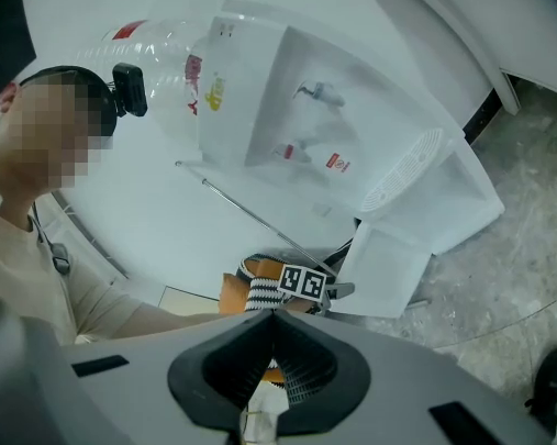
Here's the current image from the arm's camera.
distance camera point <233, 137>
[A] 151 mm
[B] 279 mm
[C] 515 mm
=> B
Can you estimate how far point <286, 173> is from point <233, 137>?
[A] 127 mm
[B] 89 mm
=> A
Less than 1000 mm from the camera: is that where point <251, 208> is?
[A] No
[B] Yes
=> B
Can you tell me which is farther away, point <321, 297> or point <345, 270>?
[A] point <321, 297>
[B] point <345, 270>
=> B
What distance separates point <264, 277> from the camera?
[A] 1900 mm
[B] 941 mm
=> B
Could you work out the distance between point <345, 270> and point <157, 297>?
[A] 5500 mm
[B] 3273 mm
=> B
